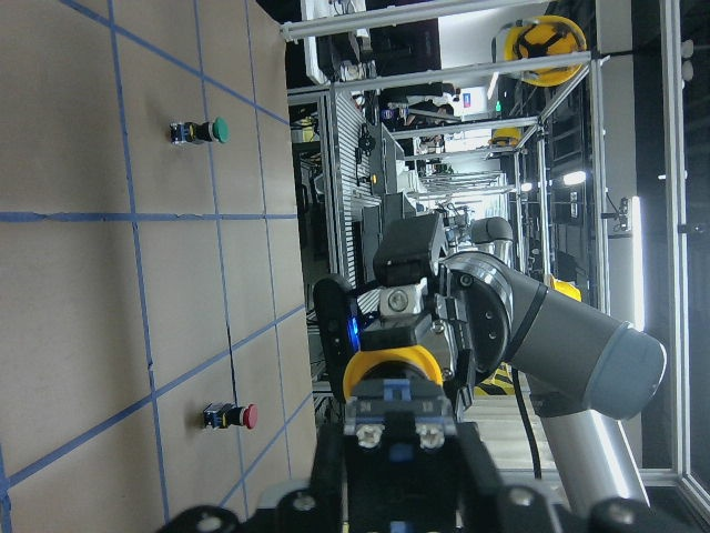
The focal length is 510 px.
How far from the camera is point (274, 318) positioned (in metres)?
1.149

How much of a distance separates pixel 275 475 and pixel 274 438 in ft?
0.262

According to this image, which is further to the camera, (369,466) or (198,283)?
(198,283)

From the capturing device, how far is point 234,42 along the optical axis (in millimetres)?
1016

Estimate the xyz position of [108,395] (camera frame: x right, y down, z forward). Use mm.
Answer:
(-291, 148, 600)

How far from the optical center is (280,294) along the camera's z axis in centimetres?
119.8

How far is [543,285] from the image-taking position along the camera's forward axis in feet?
1.380

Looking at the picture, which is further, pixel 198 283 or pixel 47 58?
pixel 198 283

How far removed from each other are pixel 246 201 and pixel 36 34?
0.534m

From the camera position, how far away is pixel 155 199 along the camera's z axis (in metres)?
0.720

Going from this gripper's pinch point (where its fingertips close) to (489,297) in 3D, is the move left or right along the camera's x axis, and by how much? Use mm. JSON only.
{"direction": "right", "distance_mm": 62}

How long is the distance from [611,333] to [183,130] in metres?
0.644

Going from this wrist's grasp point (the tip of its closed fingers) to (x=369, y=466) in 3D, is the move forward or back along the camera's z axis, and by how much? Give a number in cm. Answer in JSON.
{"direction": "back", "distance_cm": 2.5}

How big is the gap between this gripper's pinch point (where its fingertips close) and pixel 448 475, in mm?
27

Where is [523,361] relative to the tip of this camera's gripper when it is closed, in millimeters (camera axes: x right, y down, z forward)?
(120, 17, 253)

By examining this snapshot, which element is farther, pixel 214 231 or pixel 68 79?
pixel 214 231

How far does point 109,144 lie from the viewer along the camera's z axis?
62.7 centimetres

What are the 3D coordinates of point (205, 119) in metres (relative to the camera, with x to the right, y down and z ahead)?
(-0.261, -0.255, 0.881)

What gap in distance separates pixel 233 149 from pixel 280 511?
942mm

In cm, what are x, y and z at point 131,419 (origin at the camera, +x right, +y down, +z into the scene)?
(-28.2, 18.8, 64.1)

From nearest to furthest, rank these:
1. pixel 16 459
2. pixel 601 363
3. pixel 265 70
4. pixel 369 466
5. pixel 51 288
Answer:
pixel 369 466 < pixel 601 363 < pixel 16 459 < pixel 51 288 < pixel 265 70

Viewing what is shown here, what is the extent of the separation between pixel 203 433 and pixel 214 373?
0.321 feet

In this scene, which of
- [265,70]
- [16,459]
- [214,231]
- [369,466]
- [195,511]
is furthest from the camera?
[265,70]

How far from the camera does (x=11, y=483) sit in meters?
0.464

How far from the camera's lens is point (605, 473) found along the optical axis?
1.574 ft

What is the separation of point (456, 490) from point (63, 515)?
1.783 feet

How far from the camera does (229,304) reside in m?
0.929
